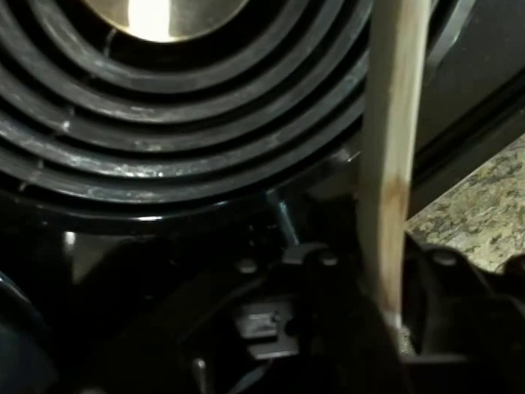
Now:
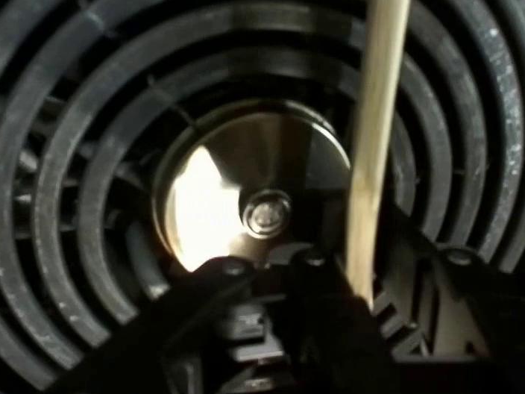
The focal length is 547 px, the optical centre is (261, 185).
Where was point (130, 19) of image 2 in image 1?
out of view
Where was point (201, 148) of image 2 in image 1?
out of view
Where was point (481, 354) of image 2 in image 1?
on the gripper
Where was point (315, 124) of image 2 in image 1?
out of view
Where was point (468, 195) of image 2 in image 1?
out of view
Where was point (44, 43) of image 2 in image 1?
out of view
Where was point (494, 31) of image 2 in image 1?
out of view
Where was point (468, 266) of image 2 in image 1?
on the gripper
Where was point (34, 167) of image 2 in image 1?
out of view
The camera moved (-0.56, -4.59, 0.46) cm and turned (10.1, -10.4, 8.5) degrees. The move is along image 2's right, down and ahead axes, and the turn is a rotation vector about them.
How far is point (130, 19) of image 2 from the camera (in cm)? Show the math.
Match in image 1: out of view, so can't triangulate
Estimated depth: about 13.4 cm
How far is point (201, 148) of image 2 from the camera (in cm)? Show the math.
Match in image 1: out of view, so can't triangulate
Estimated depth: about 15.1 cm
